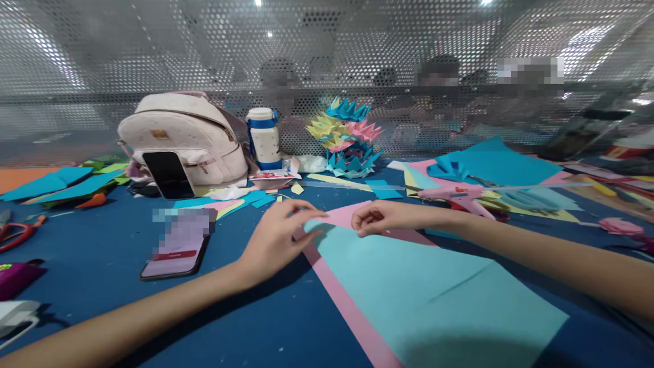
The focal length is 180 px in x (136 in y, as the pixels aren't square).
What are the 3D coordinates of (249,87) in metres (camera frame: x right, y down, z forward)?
(-1.280, -2.114, 2.773)

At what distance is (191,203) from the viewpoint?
36.3 centimetres

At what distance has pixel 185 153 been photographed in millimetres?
347

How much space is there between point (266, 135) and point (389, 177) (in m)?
0.37

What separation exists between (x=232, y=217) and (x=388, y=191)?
378 millimetres

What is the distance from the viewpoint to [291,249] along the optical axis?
0.22 meters

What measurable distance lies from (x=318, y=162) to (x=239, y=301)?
440 millimetres

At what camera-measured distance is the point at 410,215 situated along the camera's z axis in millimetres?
277

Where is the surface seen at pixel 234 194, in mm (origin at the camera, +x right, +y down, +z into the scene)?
(-222, 33, 397)

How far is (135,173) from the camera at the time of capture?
349mm

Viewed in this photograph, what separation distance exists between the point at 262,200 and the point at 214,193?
12.5cm

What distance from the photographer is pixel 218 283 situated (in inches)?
7.14

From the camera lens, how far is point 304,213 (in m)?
0.24

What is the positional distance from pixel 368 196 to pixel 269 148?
12.12 inches

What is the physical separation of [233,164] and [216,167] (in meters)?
0.05

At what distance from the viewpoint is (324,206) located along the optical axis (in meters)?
0.40

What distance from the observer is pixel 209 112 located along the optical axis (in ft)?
1.15

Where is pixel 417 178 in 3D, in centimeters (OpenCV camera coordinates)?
(24.6, -2.0, 54.0)
